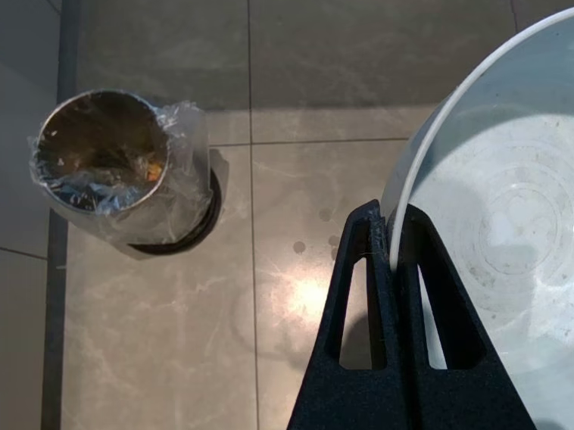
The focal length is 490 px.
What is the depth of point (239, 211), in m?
0.996
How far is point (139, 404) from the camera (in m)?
0.930
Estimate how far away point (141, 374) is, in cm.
93.8
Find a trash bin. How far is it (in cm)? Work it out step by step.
Pixel: (103, 157)
Edges: (121, 244), (124, 91)
Span in pixels = √((124 - 121)² + (244 - 91)²) = 153 px
True span ≈ 23.8 cm
Distance = focal length · true span / span in pixels = 490 · 23.8 / 153 = 76.2 cm
